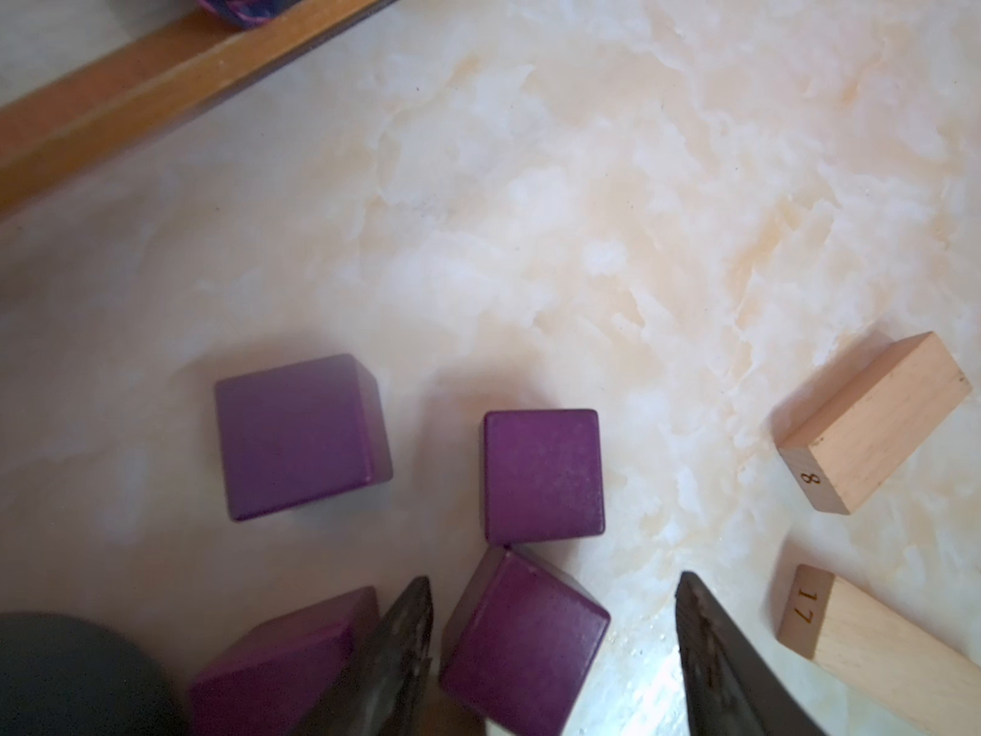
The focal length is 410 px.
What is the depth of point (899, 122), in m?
0.20
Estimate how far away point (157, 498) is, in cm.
10.7
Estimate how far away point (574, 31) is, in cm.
17.0
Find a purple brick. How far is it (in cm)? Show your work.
Location: (542, 448)
Edge pixels: (483, 478), (601, 474)
Span in the image = √((601 − 483)² + (478 − 474)²) = 118 px
Real span ≈ 2.9 cm
Distance from the camera = focal length × real span ÷ span in the image = 410 × 2.9 ÷ 118 = 10.1 cm
